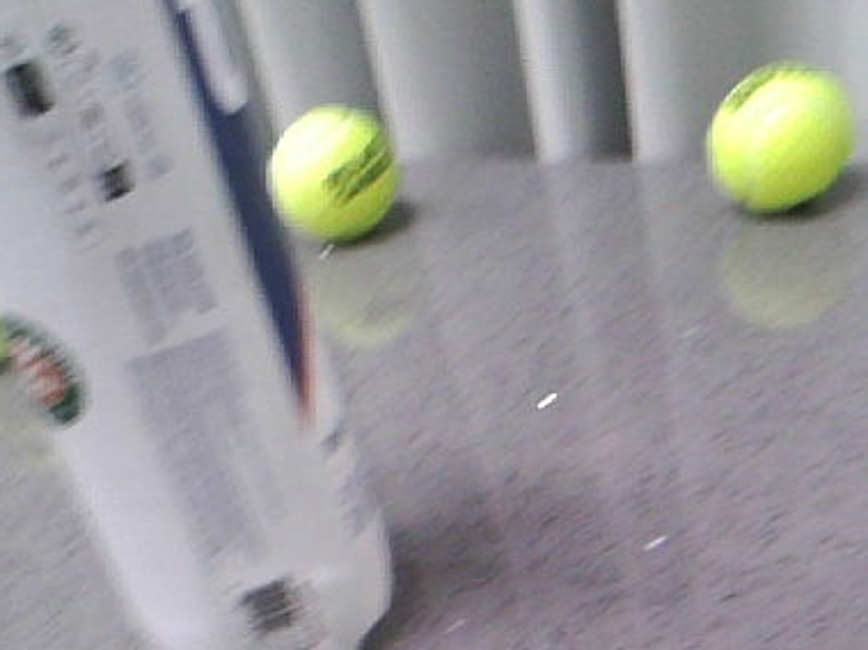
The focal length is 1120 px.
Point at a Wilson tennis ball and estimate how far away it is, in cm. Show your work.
Location: (330, 170)
Endpoints: (333, 106), (333, 241)
Span in the image = 241 - 106 = 135 px
Physical span ≈ 7.1 cm
Depth = focal length × physical span / span in the image = 1120 × 7.1 / 135 = 58.9 cm
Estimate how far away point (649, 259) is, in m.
0.547
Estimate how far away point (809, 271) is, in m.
0.507
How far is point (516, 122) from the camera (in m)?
0.720
